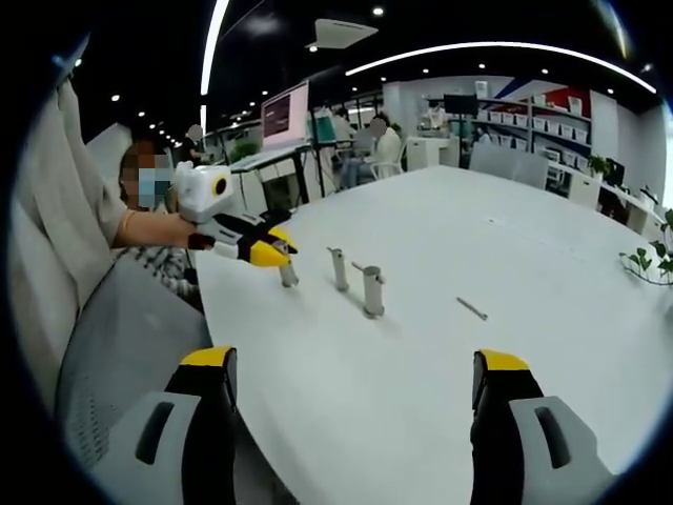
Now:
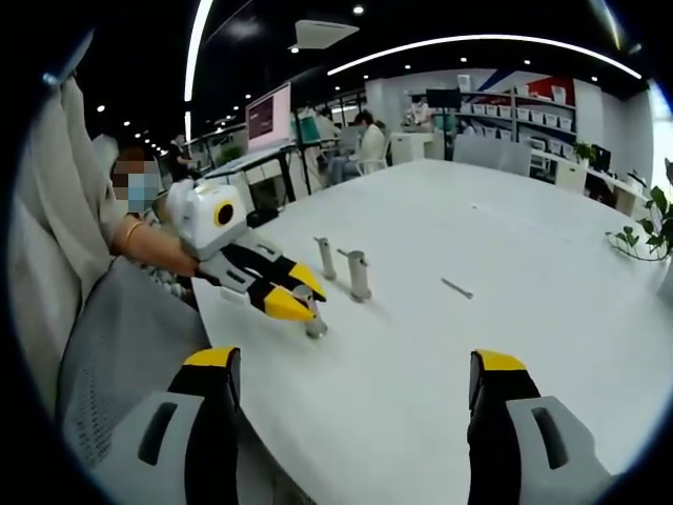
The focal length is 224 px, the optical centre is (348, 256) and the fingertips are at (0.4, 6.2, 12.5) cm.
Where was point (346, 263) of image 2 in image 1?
[360, 278]
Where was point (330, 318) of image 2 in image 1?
[340, 329]
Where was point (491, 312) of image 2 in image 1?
[504, 331]
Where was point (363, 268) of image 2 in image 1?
[378, 285]
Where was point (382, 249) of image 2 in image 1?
[396, 262]
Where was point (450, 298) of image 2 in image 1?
[464, 318]
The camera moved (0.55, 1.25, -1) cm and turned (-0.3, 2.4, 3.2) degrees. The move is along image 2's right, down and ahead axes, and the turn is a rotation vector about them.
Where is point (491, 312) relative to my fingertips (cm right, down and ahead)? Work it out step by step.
Match in image 1: (504, 331)
Lens distortion: too large to triangulate
Depth ~ 22.4 cm
Right of the camera ~ 17.3 cm
Down from the camera ~ 6.8 cm
Offset = (right, down, depth) - fingertips = (17.3, 6.8, 22.4) - (0.4, 6.2, 12.5) = (16.9, 0.6, 9.9) cm
Between the fingers? no
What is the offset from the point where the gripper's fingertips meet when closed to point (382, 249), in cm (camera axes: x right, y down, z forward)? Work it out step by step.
Match in image 1: (396, 262)
Lens distortion: small
Corrected for the turn = (396, 262) rotated by (0.3, -2.4, -3.2) degrees = (386, 258)
Shift in y = 258 - 249 = 9 px, too small to triangulate
Depth ~ 37.5 cm
Right of the camera = (x - centre x) * depth / focal length = (382 - 348) * 37.5 / 224 = 5.7 cm
Down from the camera = (y - centre y) * depth / focal length = (249 - 256) * 37.5 / 224 = -1.2 cm
Offset = (right, down, depth) - fingertips = (5.7, -1.2, 37.5) - (0.4, 6.2, 12.5) = (5.3, -7.4, 25.0) cm
Between the fingers? no
